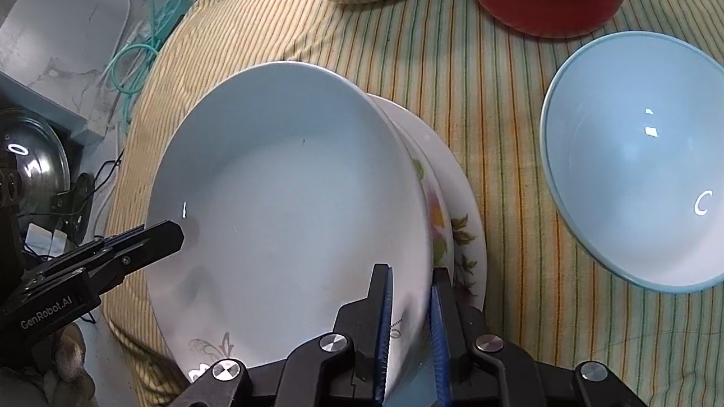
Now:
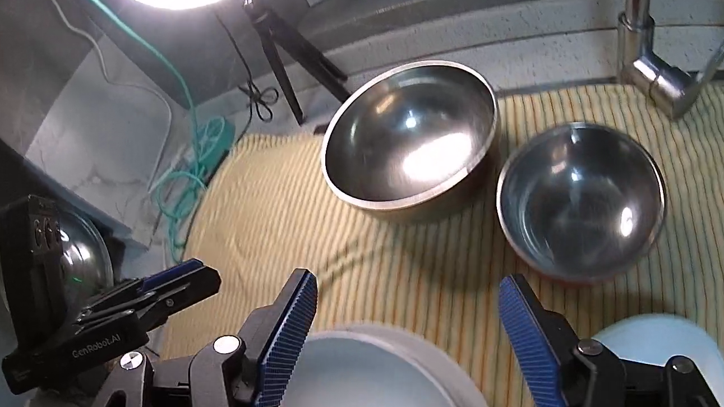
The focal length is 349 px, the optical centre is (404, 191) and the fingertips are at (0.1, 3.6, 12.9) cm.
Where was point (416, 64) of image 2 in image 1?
out of view
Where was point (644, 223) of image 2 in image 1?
out of view
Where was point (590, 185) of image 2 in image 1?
out of view
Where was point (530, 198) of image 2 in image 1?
out of view
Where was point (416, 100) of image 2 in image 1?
out of view
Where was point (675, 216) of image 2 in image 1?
[653, 5]
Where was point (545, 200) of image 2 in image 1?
out of view
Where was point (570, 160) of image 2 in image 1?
out of view
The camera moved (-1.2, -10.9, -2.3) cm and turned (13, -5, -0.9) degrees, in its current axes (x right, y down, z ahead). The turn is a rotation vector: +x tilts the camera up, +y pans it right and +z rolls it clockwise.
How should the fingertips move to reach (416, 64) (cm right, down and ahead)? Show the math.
Same point in image 1: out of view, so can't triangulate
Estimated depth ≈ 29.0 cm
Right of the camera ≈ 1.1 cm
Down from the camera ≈ -11.1 cm
Offset = (right, down, depth) - fingertips = (1.1, -11.1, 29.0) - (0.1, 3.6, 12.9) = (1.0, -14.7, 16.1) cm
Would the fingertips close on that exact spot? no
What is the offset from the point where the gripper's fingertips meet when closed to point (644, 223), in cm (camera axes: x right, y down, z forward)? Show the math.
Same point in image 1: out of view, so can't triangulate
Estimated depth ≈ 18.2 cm
Right of the camera ≈ 15.2 cm
Down from the camera ≈ 2.1 cm
Offset = (right, down, depth) - fingertips = (15.2, 2.1, 18.2) - (0.1, 3.6, 12.9) = (15.1, -1.5, 5.3) cm
Would the fingertips close on that exact spot? no
